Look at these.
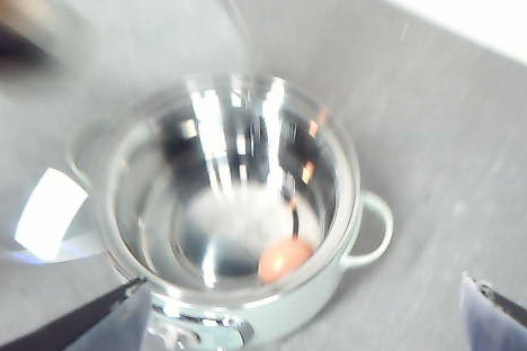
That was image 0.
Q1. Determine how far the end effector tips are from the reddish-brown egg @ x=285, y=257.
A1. 335 mm

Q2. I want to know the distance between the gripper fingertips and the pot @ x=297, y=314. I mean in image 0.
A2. 343 mm

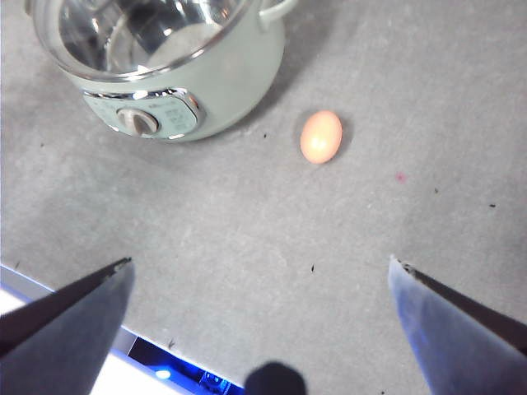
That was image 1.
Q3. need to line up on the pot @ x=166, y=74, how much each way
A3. 91 mm to the left, then 54 mm up

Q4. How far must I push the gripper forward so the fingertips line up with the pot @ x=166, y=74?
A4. 229 mm

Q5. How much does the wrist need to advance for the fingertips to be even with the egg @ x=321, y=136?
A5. 265 mm

